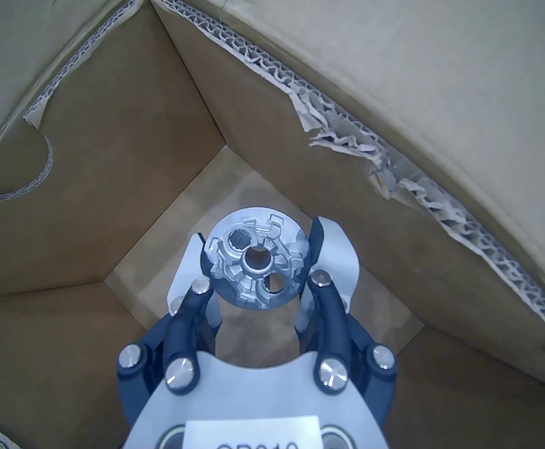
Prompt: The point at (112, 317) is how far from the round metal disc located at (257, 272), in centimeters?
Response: They're about 20.3 cm apart.

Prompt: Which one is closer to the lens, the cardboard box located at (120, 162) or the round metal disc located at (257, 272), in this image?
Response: It looks like the round metal disc is nearer.

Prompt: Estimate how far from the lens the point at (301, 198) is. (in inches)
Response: 7.6 in, roughly.

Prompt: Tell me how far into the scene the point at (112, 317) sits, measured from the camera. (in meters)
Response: Maybe 0.207 m.

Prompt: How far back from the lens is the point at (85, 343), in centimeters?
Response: Close to 16.6 cm.

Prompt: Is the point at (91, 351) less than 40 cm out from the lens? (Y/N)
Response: Y

